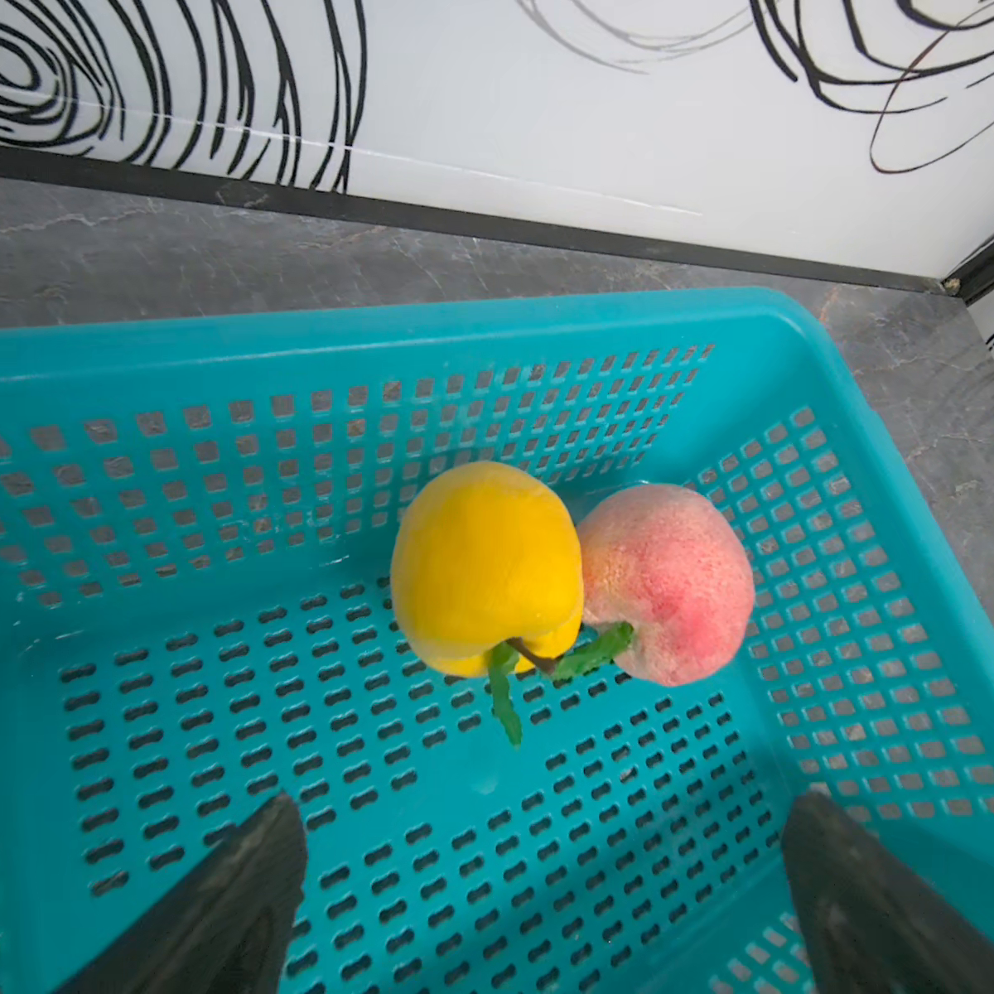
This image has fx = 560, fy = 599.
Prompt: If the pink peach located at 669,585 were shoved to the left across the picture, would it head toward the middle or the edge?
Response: the middle

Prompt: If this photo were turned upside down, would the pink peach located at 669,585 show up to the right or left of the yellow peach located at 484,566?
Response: left

